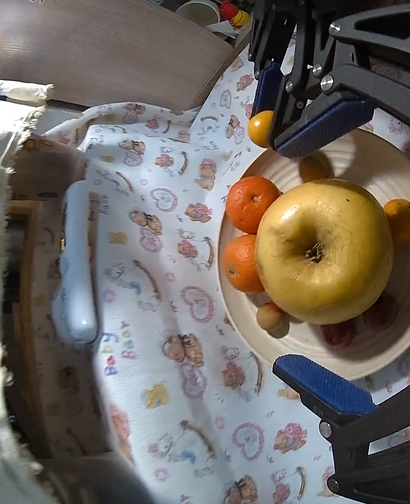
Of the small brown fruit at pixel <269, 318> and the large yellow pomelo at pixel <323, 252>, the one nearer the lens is the large yellow pomelo.
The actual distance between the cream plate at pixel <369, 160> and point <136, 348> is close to 8 inches.
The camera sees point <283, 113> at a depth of 5 inches.
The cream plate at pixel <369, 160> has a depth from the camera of 5 inches.
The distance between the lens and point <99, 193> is 9 inches.
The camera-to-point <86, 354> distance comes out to 6 inches.
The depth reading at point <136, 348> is 6 inches.
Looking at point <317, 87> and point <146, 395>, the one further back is point <146, 395>.
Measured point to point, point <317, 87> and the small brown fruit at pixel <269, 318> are 7 inches apart.
